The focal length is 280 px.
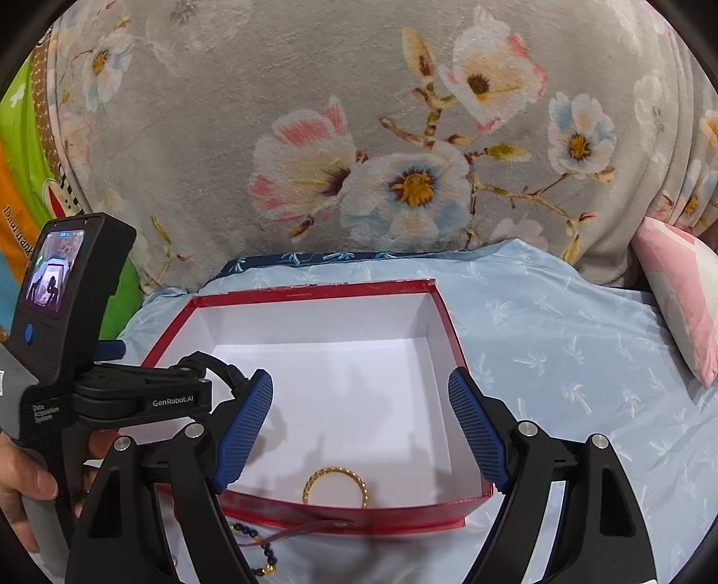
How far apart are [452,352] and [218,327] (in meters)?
0.32

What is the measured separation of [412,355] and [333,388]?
106 mm

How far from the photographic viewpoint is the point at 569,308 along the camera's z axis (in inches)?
14.03

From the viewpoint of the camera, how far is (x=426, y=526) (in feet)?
0.55

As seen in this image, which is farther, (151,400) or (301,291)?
(301,291)

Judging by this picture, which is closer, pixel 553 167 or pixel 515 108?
pixel 515 108

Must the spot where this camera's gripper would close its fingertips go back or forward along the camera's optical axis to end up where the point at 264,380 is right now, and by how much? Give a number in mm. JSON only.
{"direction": "back", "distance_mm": 28}

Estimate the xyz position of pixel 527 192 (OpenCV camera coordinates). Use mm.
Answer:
(280, -185, 382)

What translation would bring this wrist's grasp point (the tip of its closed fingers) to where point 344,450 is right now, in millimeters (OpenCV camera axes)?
(-17, 109, 116)

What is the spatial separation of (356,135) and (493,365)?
36.0 centimetres

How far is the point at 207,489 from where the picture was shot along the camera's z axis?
4.8cm

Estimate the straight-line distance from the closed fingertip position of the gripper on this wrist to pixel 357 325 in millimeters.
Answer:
227

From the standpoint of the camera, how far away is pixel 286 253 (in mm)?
493

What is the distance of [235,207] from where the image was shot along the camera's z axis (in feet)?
1.37

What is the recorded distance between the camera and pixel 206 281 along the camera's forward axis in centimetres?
52.2

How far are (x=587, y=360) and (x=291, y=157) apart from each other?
51.9 cm

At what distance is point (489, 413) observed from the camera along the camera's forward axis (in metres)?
0.08

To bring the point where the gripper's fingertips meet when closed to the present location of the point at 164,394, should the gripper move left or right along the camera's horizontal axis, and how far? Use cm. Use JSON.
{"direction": "left", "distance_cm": 10.9}

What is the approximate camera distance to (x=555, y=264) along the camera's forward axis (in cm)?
41.0

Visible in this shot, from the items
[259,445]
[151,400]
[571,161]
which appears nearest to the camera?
[151,400]

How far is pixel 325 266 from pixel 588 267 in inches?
20.09

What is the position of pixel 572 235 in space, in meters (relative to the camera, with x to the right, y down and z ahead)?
(0.402, -0.126, 0.404)

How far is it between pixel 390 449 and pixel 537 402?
179 millimetres

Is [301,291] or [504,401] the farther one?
[301,291]

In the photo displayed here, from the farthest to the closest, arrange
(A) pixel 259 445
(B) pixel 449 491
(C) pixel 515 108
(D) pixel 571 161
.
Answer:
(D) pixel 571 161 > (C) pixel 515 108 > (A) pixel 259 445 > (B) pixel 449 491

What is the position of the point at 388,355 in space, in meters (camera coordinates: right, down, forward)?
(0.036, 0.067, 0.347)

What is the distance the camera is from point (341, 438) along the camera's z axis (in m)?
0.26
